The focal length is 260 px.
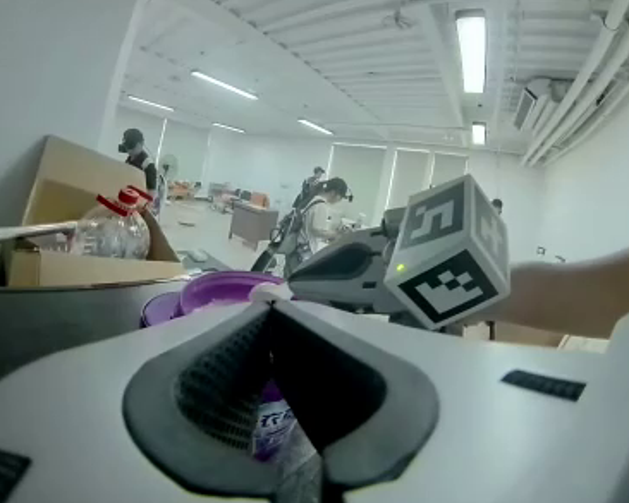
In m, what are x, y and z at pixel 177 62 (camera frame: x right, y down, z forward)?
(-1.989, -2.729, 2.791)

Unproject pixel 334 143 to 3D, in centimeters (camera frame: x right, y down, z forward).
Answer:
(39.5, -189.3, 435.1)

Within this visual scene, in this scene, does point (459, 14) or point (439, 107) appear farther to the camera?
point (439, 107)

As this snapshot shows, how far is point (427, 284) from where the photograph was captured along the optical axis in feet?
0.57

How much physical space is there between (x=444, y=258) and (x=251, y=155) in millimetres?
4831

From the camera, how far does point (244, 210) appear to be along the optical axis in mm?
4625

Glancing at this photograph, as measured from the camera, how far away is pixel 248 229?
15.344 ft

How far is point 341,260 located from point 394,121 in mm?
4783

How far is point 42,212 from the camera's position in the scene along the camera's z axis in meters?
0.72

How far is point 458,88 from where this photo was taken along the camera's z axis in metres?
2.44

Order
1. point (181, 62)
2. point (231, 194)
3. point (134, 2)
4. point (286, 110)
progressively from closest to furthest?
point (134, 2), point (181, 62), point (286, 110), point (231, 194)

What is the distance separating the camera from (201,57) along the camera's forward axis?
2.62m

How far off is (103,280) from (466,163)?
5.25 meters

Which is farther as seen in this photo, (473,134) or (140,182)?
(473,134)

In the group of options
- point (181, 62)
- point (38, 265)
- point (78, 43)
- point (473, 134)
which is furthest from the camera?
point (473, 134)

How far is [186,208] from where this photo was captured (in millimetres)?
4859

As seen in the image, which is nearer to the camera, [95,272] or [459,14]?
[95,272]

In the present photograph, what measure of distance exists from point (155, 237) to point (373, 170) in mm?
3944

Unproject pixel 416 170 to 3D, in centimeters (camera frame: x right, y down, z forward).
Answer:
(181.8, -132.6, 431.9)

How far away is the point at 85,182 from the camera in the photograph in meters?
0.87

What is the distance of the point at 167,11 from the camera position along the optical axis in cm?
154.5

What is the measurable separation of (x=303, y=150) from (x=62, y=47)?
157.72 inches

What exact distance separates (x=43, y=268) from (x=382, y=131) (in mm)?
4635
